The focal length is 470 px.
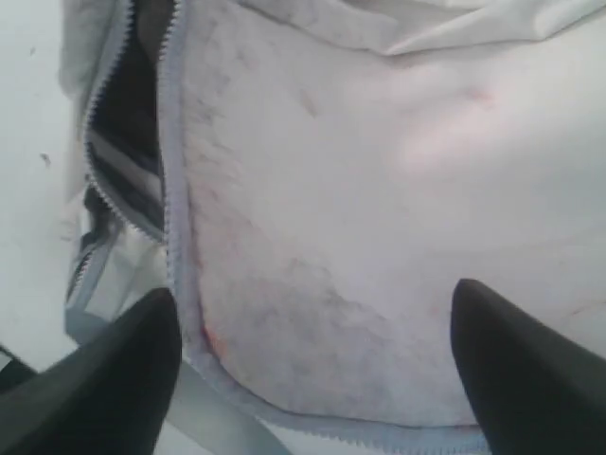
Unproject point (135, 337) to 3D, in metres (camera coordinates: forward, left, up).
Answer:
(0.096, 0.034, -0.027)

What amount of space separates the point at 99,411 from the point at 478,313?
72 mm

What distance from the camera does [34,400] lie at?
0.072 metres

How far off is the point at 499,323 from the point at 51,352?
0.394 m

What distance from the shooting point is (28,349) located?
388 millimetres

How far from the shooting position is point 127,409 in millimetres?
76

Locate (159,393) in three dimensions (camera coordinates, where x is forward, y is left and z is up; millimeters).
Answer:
(91, 28, -36)

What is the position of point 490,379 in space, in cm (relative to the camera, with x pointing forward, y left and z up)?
(8.4, -3.4, -3.1)

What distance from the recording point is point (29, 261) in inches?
15.11

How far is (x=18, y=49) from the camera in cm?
38.9

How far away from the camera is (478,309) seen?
0.101 metres

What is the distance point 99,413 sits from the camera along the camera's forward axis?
0.225 ft

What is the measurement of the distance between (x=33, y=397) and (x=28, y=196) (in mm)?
359

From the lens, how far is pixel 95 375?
8.1 cm

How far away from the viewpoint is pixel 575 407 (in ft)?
0.222
